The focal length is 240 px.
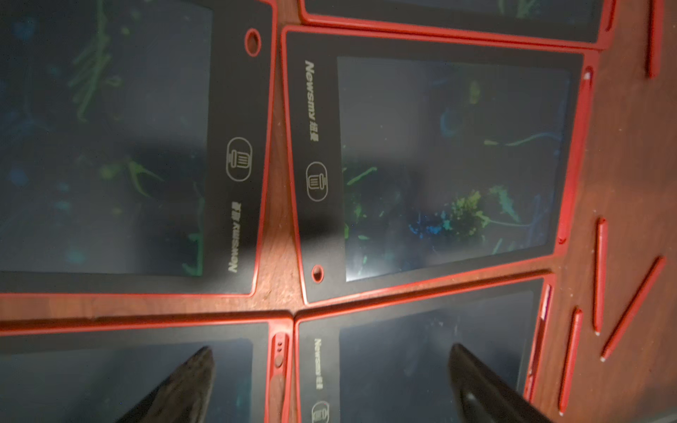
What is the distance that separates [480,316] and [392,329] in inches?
2.99

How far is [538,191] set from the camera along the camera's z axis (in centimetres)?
17.6

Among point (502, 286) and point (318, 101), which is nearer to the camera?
point (318, 101)

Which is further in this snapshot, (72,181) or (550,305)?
(550,305)

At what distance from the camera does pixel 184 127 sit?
114 millimetres

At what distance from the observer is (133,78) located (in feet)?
0.348

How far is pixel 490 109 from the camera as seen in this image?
0.502 feet

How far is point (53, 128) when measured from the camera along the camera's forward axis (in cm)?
10.3

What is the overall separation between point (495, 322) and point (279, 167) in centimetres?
20.1

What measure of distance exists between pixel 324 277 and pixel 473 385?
0.288 feet

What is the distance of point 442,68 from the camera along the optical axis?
140 millimetres

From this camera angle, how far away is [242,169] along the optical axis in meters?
0.124

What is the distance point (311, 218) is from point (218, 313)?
0.074 metres

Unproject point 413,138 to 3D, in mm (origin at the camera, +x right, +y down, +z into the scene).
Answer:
(48, -45, 144)

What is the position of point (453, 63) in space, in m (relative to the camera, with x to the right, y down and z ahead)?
(0.071, -0.085, 0.141)

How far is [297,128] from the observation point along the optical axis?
127 millimetres

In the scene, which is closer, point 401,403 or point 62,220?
point 62,220

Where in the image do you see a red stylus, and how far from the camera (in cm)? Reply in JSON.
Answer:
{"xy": [600, 268], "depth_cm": 21.1}
